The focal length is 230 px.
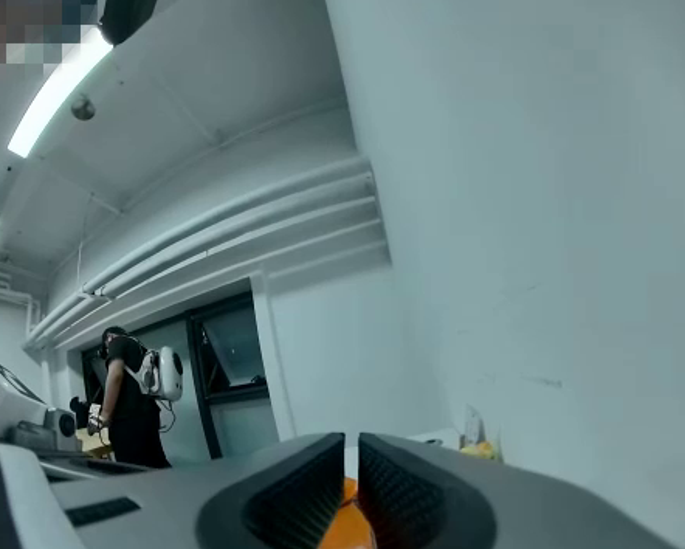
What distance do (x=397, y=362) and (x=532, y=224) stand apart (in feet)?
4.215

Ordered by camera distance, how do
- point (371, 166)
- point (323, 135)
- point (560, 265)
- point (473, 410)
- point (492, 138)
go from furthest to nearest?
point (323, 135)
point (371, 166)
point (473, 410)
point (492, 138)
point (560, 265)

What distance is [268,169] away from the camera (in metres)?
1.794

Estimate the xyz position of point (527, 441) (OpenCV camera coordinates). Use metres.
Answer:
(0.243, 0.208, 0.204)

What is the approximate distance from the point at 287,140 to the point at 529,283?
2.109 metres

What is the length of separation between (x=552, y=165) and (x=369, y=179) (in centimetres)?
124.5

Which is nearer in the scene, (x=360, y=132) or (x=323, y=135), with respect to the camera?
(x=360, y=132)

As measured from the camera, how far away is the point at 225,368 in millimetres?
1829

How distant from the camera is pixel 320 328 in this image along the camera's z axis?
1.450m

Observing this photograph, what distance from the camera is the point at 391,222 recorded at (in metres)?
1.071

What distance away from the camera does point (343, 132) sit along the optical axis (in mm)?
1792

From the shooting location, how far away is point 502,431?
27.5 centimetres

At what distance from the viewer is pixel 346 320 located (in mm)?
1436

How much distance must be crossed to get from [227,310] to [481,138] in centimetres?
204.2

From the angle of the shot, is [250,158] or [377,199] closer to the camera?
[377,199]

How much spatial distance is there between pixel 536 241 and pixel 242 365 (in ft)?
6.849

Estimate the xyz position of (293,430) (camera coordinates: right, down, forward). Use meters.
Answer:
(-0.327, 0.985, 1.278)

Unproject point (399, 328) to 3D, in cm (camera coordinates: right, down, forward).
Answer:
(34.6, 32.1, 137.0)

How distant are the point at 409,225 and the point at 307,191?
786 mm

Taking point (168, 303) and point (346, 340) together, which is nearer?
point (346, 340)

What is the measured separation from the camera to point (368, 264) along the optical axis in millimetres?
1511

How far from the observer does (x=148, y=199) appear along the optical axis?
6.624ft

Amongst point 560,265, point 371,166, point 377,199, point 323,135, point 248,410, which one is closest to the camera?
point 560,265
